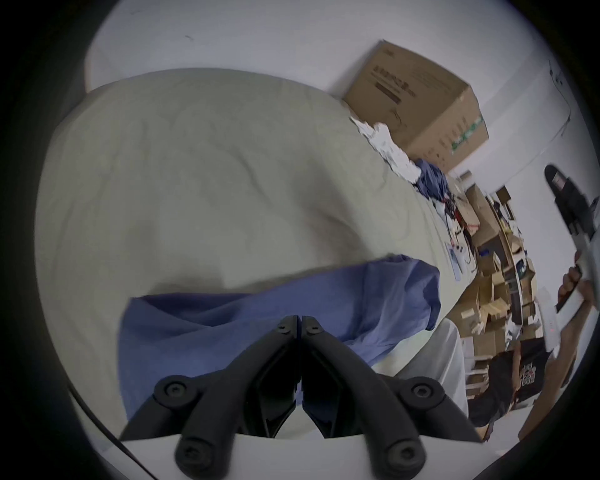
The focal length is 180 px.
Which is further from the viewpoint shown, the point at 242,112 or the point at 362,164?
the point at 362,164

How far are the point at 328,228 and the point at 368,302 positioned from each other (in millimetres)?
136

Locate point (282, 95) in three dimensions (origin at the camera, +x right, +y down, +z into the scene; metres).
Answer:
(-0.067, -0.541, 0.514)

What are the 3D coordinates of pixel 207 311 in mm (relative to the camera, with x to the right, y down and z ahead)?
(-101, 77, 165)

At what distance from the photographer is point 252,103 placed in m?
0.406

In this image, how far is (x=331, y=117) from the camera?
56.3 centimetres

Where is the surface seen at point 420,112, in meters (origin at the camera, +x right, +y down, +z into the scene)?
(0.479, -0.514, 0.475)

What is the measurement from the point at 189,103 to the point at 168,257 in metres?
0.428

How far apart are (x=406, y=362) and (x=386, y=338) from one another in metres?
0.126

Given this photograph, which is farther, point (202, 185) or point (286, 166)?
point (286, 166)

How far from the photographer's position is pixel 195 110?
0.308 meters

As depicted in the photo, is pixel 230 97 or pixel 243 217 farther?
pixel 230 97

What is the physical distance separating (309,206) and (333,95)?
0.951 metres

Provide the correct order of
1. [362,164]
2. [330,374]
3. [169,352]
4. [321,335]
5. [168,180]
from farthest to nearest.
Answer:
[362,164] → [168,180] → [169,352] → [321,335] → [330,374]

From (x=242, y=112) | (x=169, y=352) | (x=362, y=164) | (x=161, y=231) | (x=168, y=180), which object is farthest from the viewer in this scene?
(x=362, y=164)

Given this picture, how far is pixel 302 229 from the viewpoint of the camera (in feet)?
0.907

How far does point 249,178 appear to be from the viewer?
27.8cm

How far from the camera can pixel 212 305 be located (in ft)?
0.568

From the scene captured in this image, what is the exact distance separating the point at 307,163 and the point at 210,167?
0.201 m

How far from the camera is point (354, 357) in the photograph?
64 millimetres

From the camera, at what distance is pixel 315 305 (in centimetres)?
21.6

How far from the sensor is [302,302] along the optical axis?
212 millimetres

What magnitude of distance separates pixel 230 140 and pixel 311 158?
17.9cm
